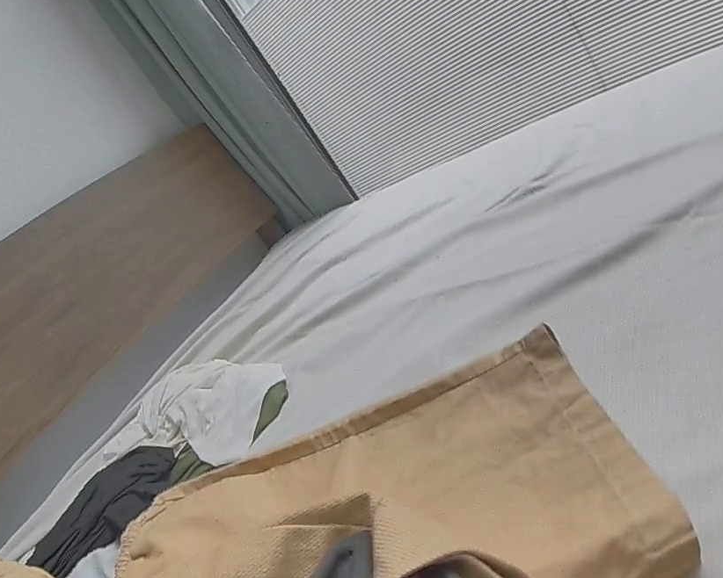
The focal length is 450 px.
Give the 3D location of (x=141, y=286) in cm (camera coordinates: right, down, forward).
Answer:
(-57.2, -0.7, 112.0)

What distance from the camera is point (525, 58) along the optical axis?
39.78 inches

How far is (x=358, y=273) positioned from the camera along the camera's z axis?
0.768 meters

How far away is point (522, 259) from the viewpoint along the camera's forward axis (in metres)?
0.482

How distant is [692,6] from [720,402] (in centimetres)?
103.3

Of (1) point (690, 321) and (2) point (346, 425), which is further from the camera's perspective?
(2) point (346, 425)

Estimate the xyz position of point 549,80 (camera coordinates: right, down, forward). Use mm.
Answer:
(457, -515, 1011)

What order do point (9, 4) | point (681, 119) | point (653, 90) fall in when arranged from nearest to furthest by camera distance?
1. point (681, 119)
2. point (653, 90)
3. point (9, 4)

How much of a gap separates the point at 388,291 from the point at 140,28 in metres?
1.256

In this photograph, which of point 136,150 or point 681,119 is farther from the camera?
point 136,150

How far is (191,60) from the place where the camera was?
1.239 metres

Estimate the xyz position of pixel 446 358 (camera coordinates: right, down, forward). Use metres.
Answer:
(0.080, 0.066, 0.422)

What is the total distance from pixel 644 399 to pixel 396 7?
1.167m

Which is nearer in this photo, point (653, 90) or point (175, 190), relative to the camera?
point (653, 90)

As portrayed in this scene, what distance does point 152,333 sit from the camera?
1.115m

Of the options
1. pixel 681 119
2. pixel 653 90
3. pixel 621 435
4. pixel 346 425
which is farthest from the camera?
pixel 653 90

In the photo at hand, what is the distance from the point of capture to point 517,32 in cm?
98.7

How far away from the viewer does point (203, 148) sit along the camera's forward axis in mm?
1378

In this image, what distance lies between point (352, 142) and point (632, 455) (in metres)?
1.288

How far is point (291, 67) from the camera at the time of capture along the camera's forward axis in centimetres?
132.5

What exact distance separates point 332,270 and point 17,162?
0.907 m

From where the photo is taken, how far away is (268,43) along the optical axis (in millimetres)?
1307

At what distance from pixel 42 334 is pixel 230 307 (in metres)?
0.455
